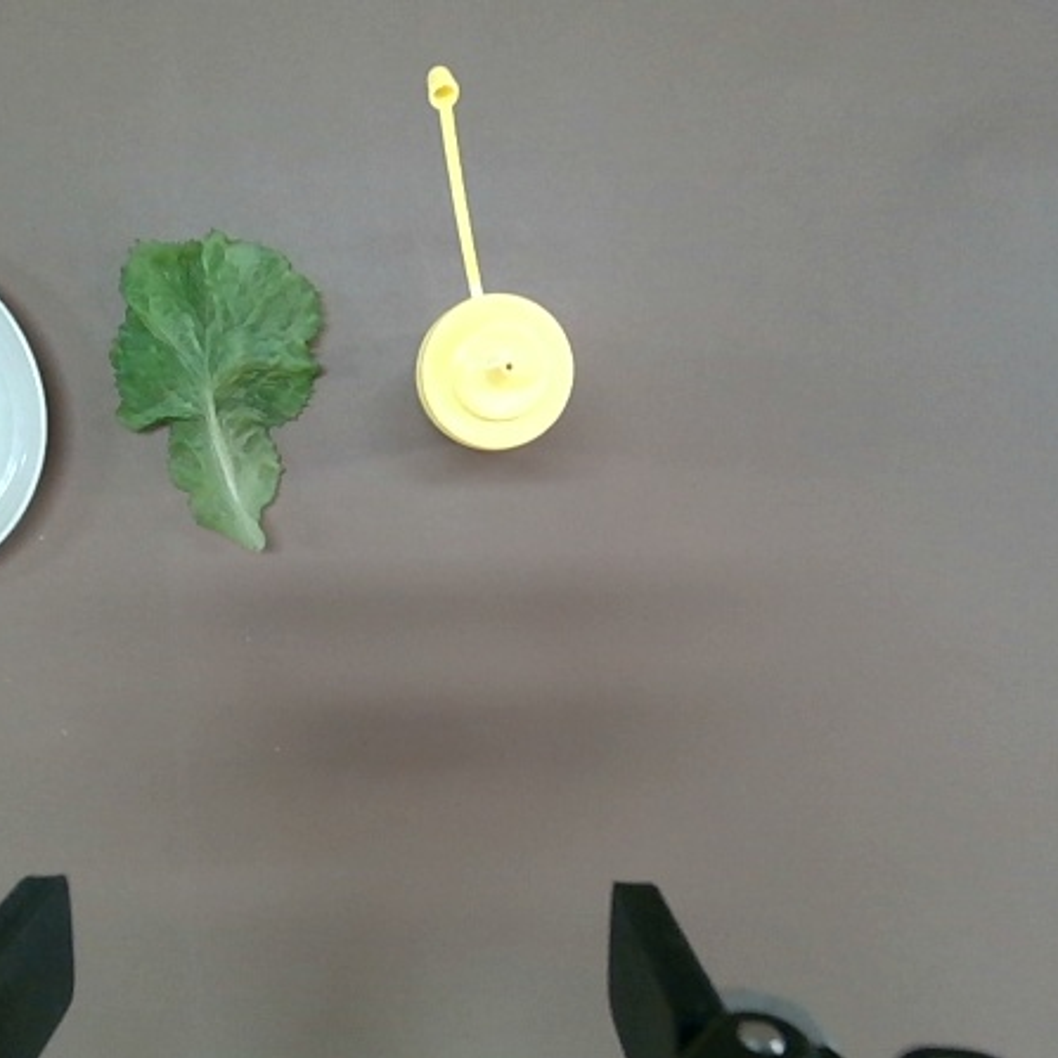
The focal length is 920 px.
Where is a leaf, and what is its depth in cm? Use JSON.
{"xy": [211, 360], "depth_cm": 50.6}
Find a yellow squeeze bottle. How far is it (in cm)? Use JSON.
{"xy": [495, 356], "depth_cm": 35.4}
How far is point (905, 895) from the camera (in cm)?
58.3
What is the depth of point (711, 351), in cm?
52.2
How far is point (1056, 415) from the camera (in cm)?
52.9
